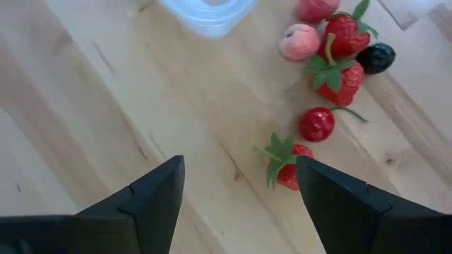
1. What planar nudge makes the fingers point straight at the green stem at (349, 110)?
right: 0.088 meters; up: 0.004 meters
2. How far in front of the end effector tip, along its axis, is the green stem at (349, 110)?
0.080 meters
3. how to center the jaws on the dark cherry? left or right, up or down, how much
right: 0.100 meters; up: 0.044 meters
4. Tell me the along-axis distance from the gripper's tips to the dark cherry.
0.079 meters
